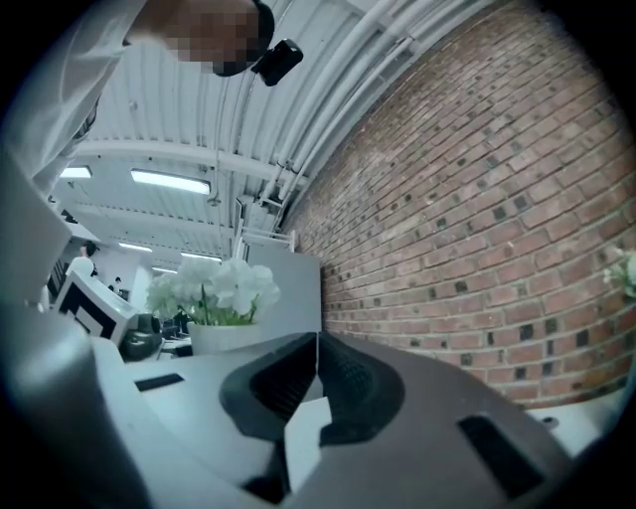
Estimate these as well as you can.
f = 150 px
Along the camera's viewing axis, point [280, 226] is 253 cm out.
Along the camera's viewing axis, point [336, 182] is 115 cm out.
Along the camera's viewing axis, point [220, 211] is 251 cm out.
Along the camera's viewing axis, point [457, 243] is 39 cm out.
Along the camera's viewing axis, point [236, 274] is 12 cm out.
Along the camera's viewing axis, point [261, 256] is 83 cm out.
